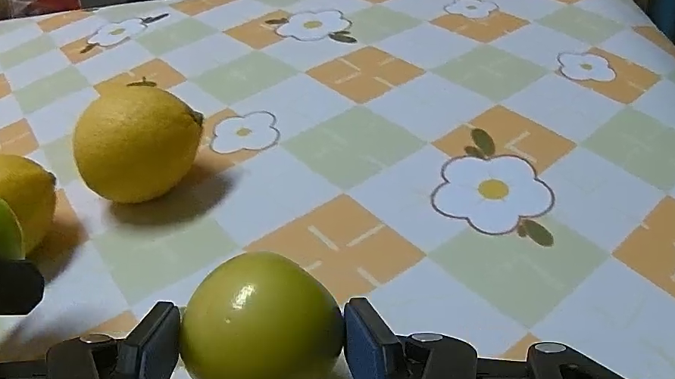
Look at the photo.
### Which of these is closer to the viewer: the lemon at <137, 135> or the green apple at <259, 326>?
Pretty sure it's the green apple.

### the lemon at <137, 135>, width
I'd put it at 6.0cm.

